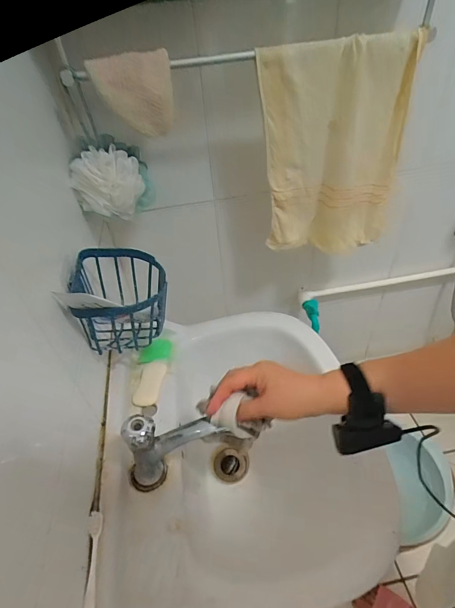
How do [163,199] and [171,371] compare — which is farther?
[163,199]

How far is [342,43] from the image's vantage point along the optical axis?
505 millimetres

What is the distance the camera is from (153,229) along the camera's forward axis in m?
0.816

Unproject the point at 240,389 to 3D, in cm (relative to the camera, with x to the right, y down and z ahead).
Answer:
(1.6, 10.2, 41.3)

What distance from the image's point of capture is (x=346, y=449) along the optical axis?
39.0 cm

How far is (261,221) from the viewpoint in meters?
0.852

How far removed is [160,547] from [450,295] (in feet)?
3.846

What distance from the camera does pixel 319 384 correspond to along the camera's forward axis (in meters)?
0.381

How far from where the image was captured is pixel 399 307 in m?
1.219

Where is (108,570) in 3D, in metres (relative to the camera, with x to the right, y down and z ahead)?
(-0.128, 0.287, 0.373)

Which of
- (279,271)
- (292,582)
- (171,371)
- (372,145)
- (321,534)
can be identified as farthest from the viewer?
(279,271)

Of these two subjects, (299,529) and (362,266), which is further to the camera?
(362,266)

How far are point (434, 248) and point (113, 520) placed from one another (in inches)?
40.61

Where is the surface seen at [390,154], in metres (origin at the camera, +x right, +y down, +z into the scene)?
(0.333, -0.306, 0.707)

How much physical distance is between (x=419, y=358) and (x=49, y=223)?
0.694 metres

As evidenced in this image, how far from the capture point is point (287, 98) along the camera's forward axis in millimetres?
594

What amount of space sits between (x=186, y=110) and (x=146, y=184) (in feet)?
0.558

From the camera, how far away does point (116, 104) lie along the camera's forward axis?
51.0 cm

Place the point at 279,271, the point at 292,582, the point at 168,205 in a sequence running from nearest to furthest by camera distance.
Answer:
the point at 292,582, the point at 168,205, the point at 279,271

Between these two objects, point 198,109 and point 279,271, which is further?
point 279,271

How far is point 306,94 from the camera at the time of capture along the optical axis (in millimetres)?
587

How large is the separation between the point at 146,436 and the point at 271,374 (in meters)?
0.161

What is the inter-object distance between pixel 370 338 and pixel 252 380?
1047 millimetres
